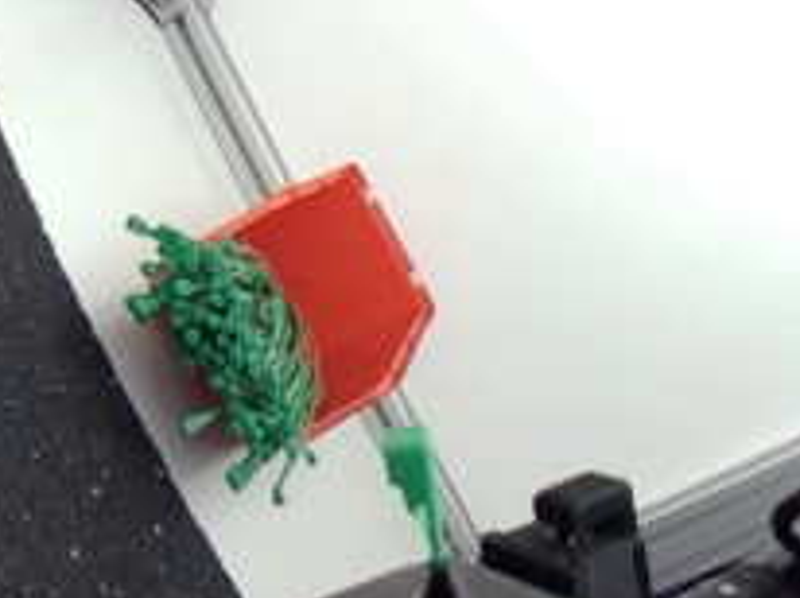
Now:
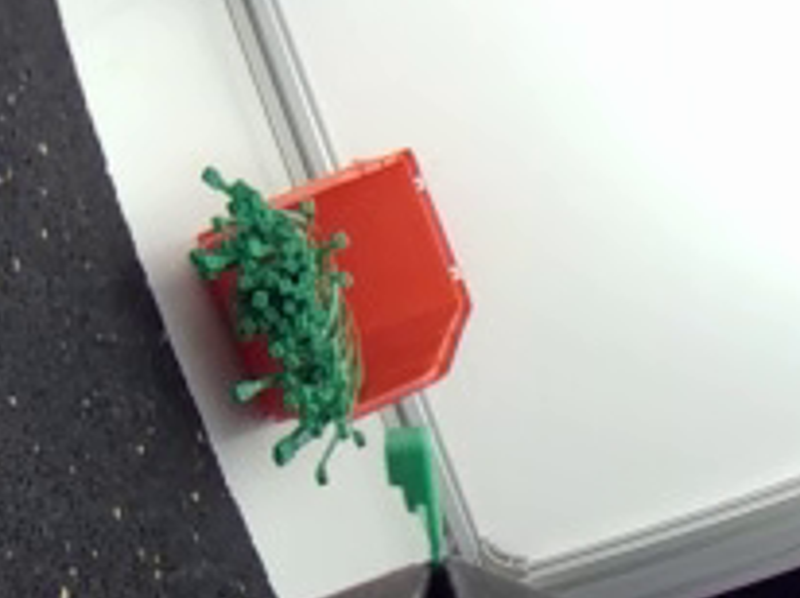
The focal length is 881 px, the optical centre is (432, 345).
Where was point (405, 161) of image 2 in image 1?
[351, 175]
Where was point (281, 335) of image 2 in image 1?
[219, 368]
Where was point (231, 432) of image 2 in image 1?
[189, 465]
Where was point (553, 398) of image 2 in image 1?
[533, 388]
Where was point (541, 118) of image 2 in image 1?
[488, 114]
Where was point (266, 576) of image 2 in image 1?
out of view
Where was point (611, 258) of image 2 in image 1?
[574, 243]
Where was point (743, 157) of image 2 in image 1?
[694, 127]
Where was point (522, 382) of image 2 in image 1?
[501, 376]
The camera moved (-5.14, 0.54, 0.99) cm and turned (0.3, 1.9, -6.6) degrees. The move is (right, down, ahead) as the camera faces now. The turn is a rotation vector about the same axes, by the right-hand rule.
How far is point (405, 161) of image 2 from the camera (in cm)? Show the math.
Same point in image 1: (351, 175)
Lens distortion: small
Without the rotation = (351, 175) rotated by (-0.3, -1.9, 6.6) degrees = (341, 169)
Parallax in x = 341 - 405 = -64 px
Pixels from centre = 341 - 432 = -91 px
Depth = (focal length * move right - pixels from centre * move ahead) / parallax = (881 * (-5.14) - (-91) * 0.99) / (-64) = (-4528.34 - (-90.09)) / (-64) = -4438.25 / (-64) = 69.3 cm
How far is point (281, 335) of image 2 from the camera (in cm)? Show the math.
Same point in image 1: (219, 368)
Lens distortion: small
Without the rotation = (219, 368) rotated by (-0.3, -1.9, 6.6) degrees = (186, 346)
Parallax in x = 186 - 281 = -95 px
Pixels from centre = 186 - 432 = -246 px
Depth = (focal length * move right - pixels from centre * move ahead) / parallax = (881 * (-5.14) - (-246) * 0.99) / (-95) = (-4528.34 - (-243.54)) / (-95) = -4284.8 / (-95) = 45.1 cm
